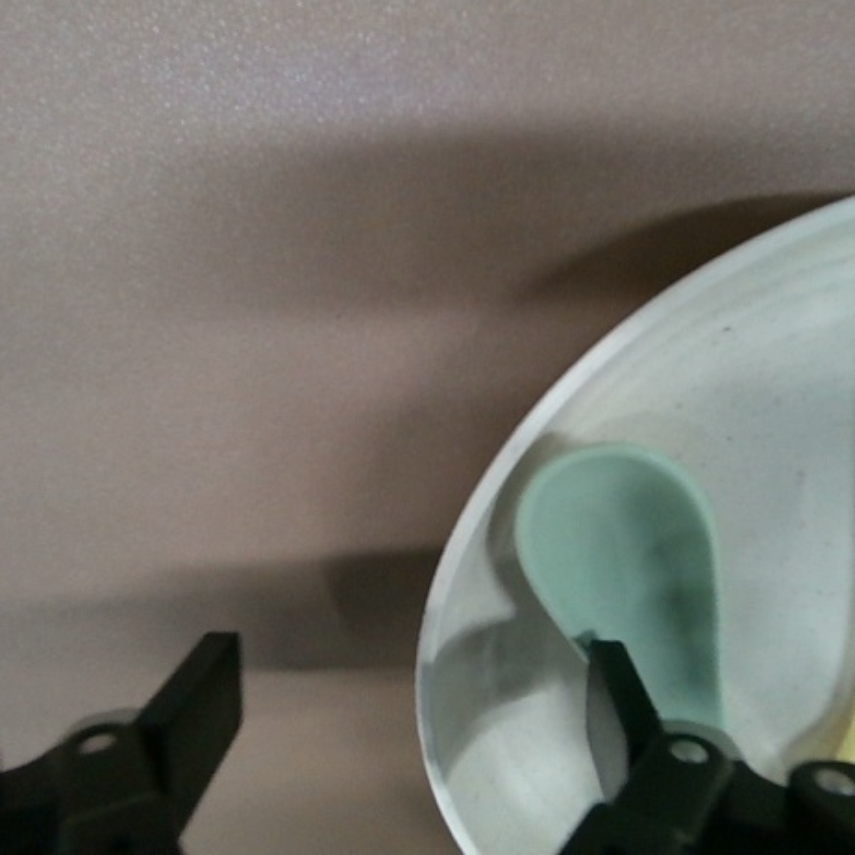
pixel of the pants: Not visible
plate visible: Yes
